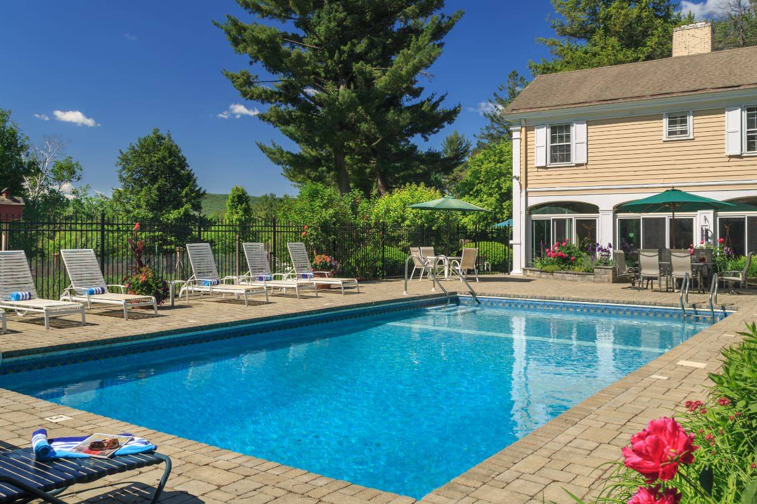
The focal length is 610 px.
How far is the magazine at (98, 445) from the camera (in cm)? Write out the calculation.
Edges: (71, 450), (133, 436)
Actual span ≈ 28.8 cm
Span in pixels = √((133 − 71)² + (450 − 436)²) = 64 px
Depth = focal length × actual span ÷ span in pixels = 610 × 28.8 ÷ 64 = 274.5 cm
